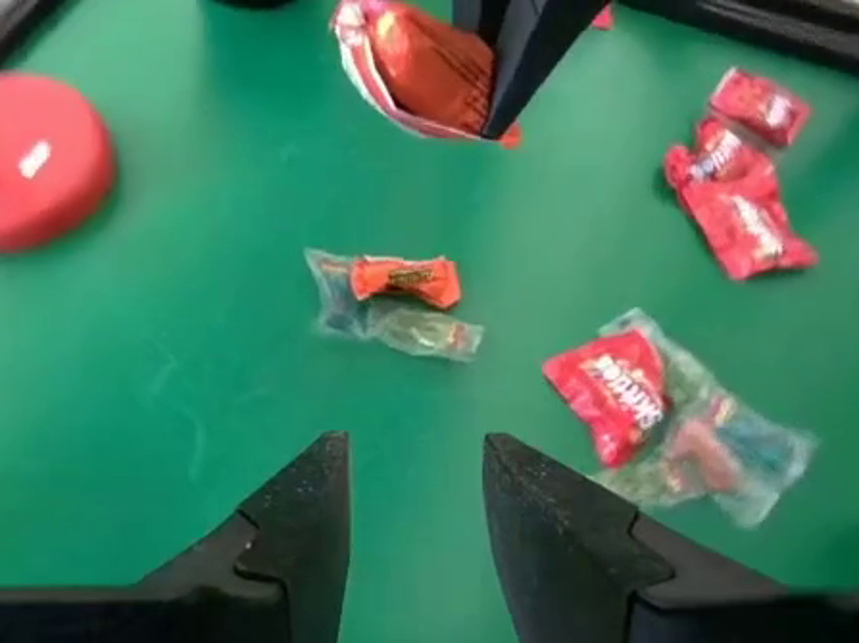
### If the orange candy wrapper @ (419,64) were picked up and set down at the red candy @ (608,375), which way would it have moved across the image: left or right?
right

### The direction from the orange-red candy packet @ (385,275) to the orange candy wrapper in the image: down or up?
up

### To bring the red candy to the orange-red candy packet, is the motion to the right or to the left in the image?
left

